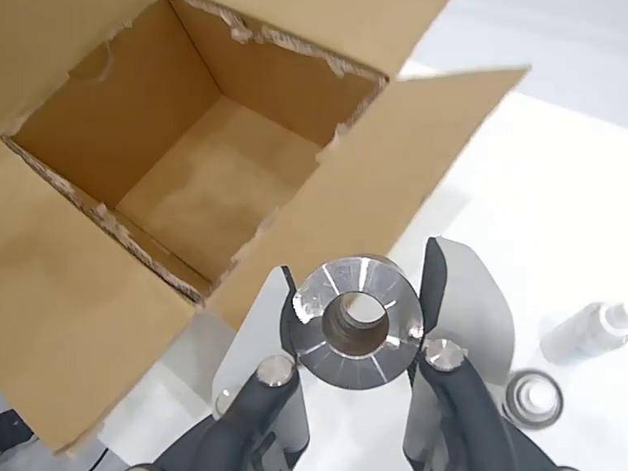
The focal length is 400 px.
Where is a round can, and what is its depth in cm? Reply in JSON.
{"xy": [534, 395], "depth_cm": 26.7}
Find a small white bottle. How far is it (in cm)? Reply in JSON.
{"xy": [588, 332], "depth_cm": 29.2}
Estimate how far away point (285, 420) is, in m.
0.089
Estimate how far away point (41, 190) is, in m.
0.314
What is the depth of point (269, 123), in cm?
51.9
